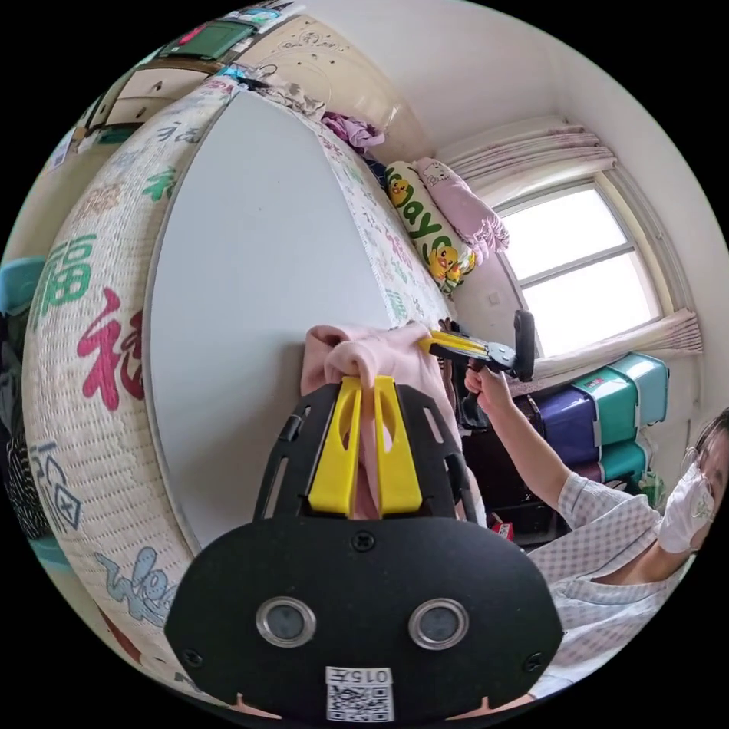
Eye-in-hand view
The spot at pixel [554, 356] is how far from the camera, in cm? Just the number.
97.8
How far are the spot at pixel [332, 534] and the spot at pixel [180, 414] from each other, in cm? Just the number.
13.6
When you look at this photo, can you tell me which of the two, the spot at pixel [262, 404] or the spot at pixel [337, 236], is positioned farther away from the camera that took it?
spot at pixel [337, 236]
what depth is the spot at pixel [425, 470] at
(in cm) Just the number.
6.8
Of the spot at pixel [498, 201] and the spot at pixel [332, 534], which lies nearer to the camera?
spot at pixel [332, 534]
